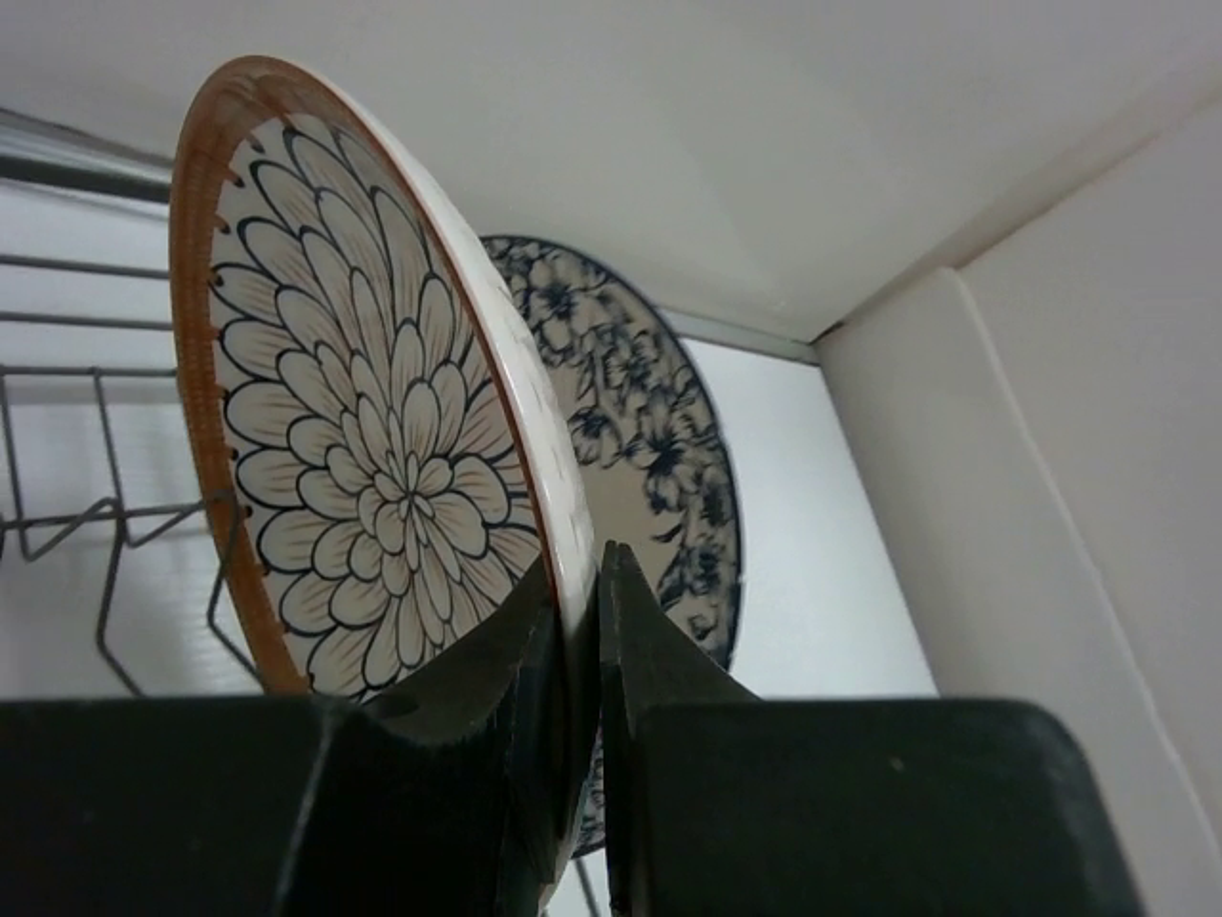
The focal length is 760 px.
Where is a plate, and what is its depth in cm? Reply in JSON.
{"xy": [652, 449], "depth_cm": 23.7}
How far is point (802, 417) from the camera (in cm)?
70.1
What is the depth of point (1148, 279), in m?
0.61
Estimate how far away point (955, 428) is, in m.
0.72
